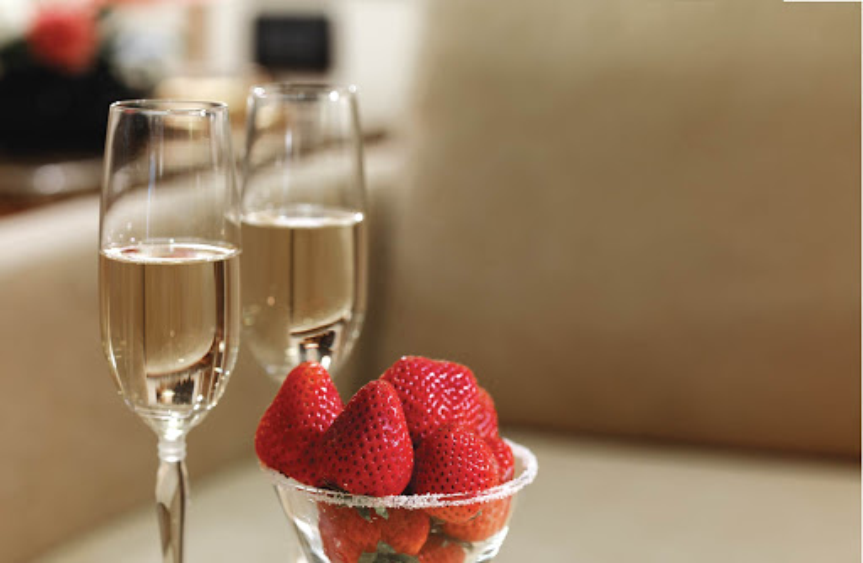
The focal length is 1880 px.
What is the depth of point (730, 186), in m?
1.146
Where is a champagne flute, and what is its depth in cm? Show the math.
Pixel: (304, 226)
Opposite edges: (284, 378), (304, 85)
Size in pixels = sqrt((304 - 284)^2 + (378 - 85)^2) = 294 px
Physical size: about 13.6 cm
Depth = focal length * physical size / size in pixels = 1880 * 13.6 / 294 = 87.0 cm
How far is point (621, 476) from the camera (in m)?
1.111
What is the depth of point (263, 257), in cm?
85.7
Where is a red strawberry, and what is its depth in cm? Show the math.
Pixel: (297, 422)
Opposite edges: (282, 472), (317, 364)
Size in pixels = sqrt((317 - 282)^2 + (472 - 364)^2) = 114 px
Physical size: about 4.4 cm
Depth = focal length * physical size / size in pixels = 1880 * 4.4 / 114 = 72.6 cm
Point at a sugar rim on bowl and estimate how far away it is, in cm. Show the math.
Pixel: (420, 499)
Opposite edges: (278, 486), (535, 476)
Size in pixels = sqrt((535 - 278)^2 + (486 - 476)^2) = 257 px
Physical size: about 10.0 cm
Depth = focal length * physical size / size in pixels = 1880 * 10.0 / 257 = 73.2 cm
